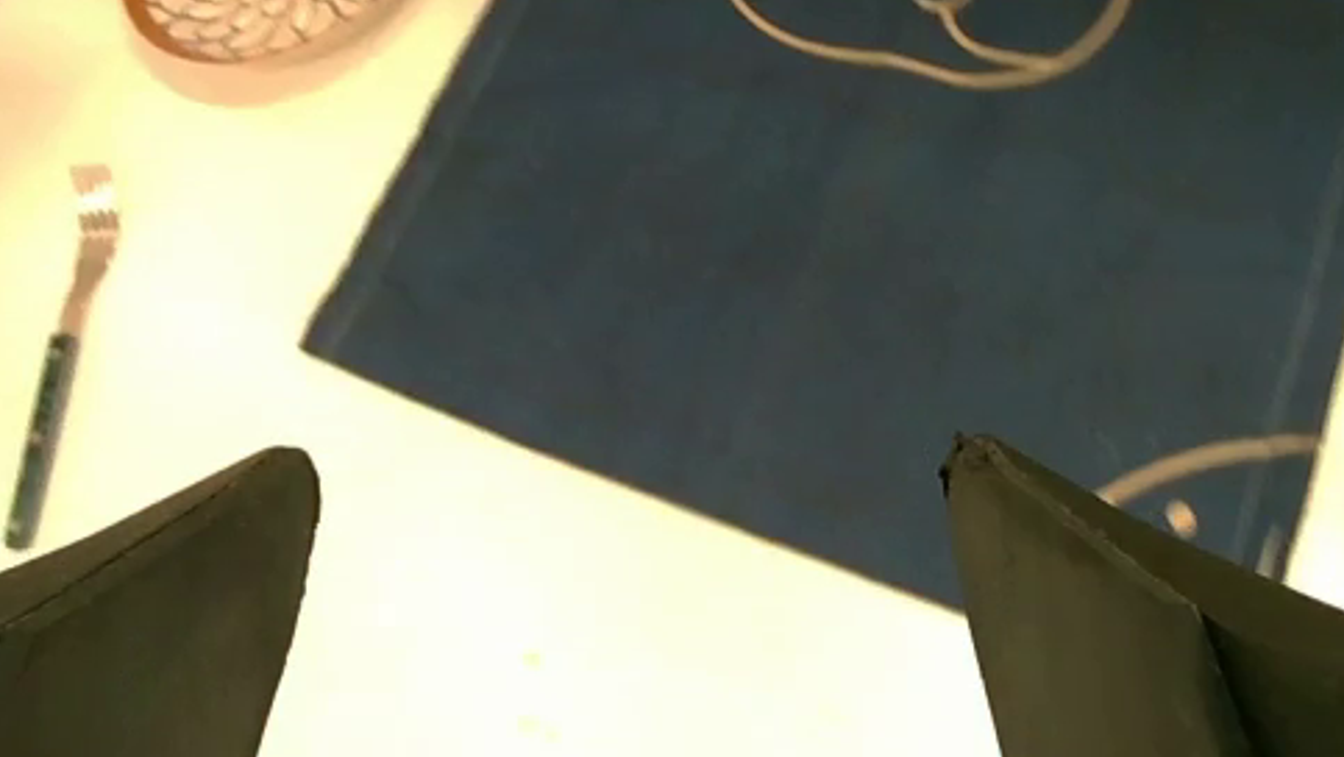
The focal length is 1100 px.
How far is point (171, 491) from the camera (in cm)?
54.6
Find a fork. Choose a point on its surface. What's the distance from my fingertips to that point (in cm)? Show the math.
Where the fingertips would meet: pixel (629, 464), depth ≈ 14.9 cm
Fork: pixel (96, 201), depth ≈ 62.1 cm
Ahead = object depth - fingertip depth = 62.1 - 14.9 = 47.2 cm
Right of the fingertips ≈ -32.0 cm
Down from the fingertips ≈ -8.8 cm
Straight-line distance = √(ahead² + right² + down²) = √(47.2² + (-32.0)² + (-8.8)²) = 57.7 cm
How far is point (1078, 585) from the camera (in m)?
0.103
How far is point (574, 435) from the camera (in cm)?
51.3
